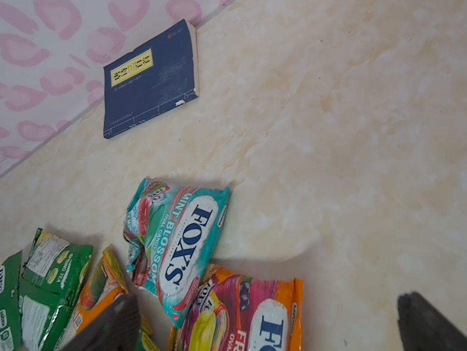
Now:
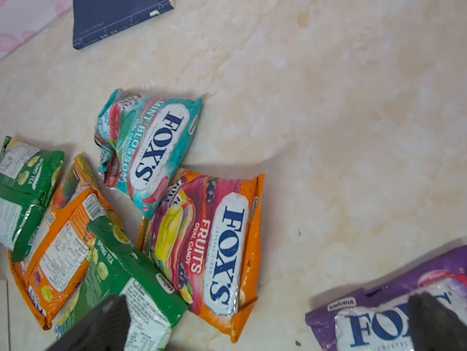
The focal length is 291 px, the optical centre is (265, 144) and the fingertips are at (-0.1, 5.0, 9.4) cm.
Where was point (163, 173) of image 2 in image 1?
[193, 274]
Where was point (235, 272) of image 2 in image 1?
out of view
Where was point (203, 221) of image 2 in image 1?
[238, 333]
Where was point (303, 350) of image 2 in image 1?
out of view
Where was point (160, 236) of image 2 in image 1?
[192, 346]
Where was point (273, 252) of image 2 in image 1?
out of view
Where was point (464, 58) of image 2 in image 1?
out of view
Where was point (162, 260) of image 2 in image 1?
out of view
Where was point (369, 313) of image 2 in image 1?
out of view
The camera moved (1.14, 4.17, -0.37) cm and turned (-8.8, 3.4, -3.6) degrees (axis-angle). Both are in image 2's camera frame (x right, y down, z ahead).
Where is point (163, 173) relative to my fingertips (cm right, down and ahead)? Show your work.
Same point in image 1: (193, 274)
Lens distortion: small, but non-square pixels can throw off triangulation
Depth by eye ≈ 30.2 cm
Right of the camera ≈ -10.7 cm
Down from the camera ≈ 2.8 cm
From the fingertips = (right, down, depth) - fingertips = (-10.7, 2.8, 30.2) - (-0.1, 5.0, 9.4) = (-10.6, -2.2, 20.8) cm
Is that point where the fingertips would close? no
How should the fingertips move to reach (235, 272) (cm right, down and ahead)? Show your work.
Same point in image 1: out of view, so can't triangulate
Depth by eye ≈ 24.6 cm
Right of the camera ≈ -2.6 cm
Down from the camera ≈ 10.1 cm
From the fingertips = (right, down, depth) - fingertips = (-2.6, 10.1, 24.6) - (-0.1, 5.0, 9.4) = (-2.5, 5.1, 15.2) cm
Is that point where the fingertips would close? no
